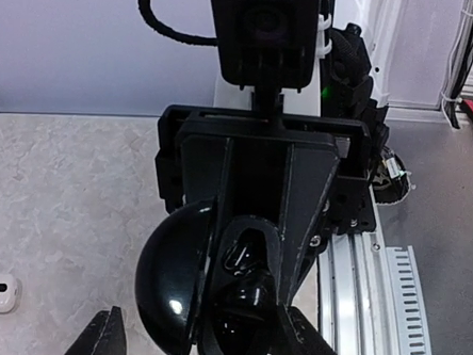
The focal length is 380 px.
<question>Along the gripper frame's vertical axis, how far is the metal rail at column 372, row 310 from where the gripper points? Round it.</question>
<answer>Down 24 cm.</answer>
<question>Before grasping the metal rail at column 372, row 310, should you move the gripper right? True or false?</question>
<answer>True.</answer>
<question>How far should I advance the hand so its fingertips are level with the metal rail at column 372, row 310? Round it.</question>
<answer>17 cm.</answer>
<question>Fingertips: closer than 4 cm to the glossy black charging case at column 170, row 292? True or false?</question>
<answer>True.</answer>
